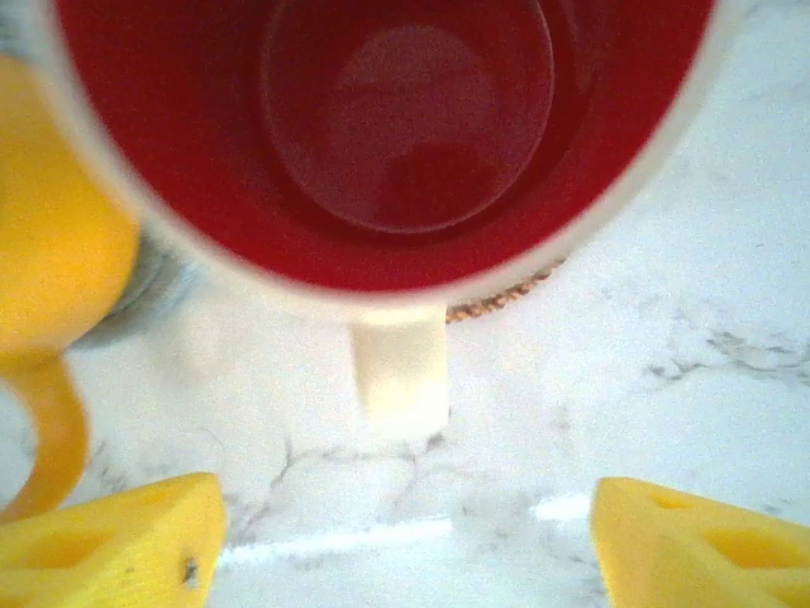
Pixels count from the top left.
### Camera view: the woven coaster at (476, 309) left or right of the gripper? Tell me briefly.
To bring the tool in line with the woven coaster at (476, 309), nudge it right.

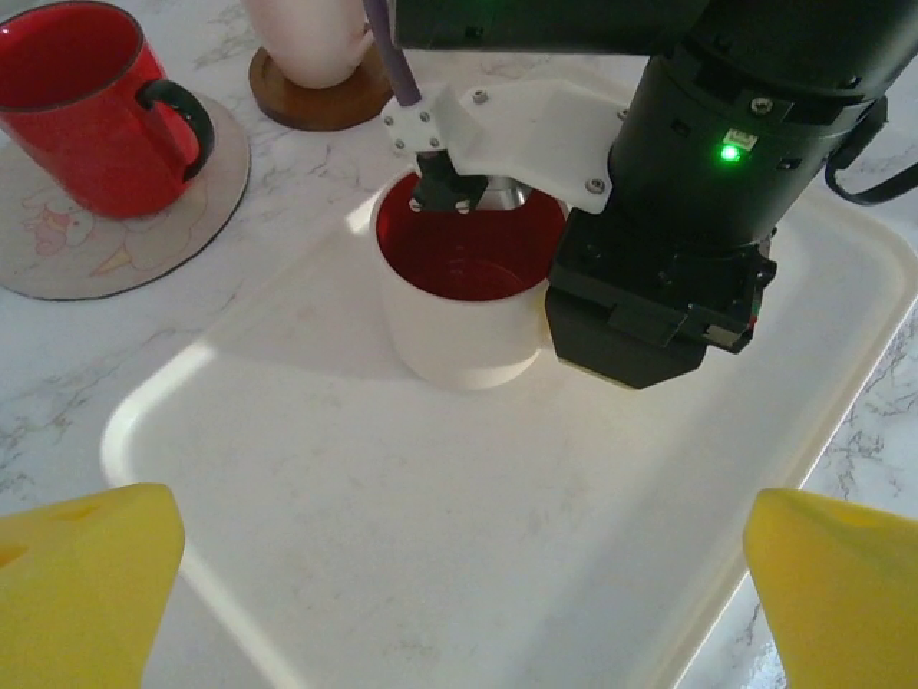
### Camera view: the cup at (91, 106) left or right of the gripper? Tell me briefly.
To bring the tool in line with the cup at (91, 106), nudge it left.

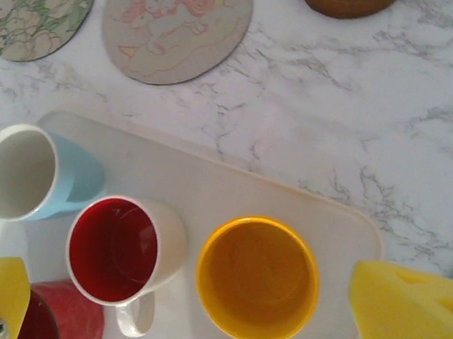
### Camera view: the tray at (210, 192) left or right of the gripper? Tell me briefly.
To bring the tool in line with the tray at (210, 192), nudge it right.

